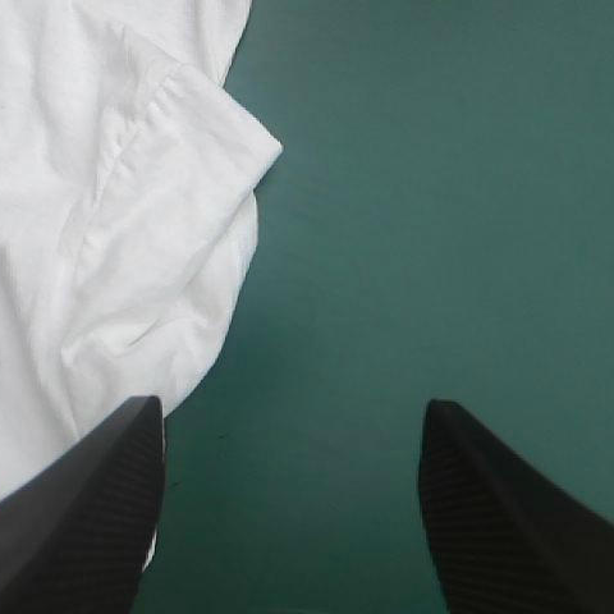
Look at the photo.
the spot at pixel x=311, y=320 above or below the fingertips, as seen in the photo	above
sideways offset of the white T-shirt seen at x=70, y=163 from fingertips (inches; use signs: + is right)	-4.1
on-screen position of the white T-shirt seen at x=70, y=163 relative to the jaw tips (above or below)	above
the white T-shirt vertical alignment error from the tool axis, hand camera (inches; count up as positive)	+0.7
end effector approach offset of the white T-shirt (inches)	7.7
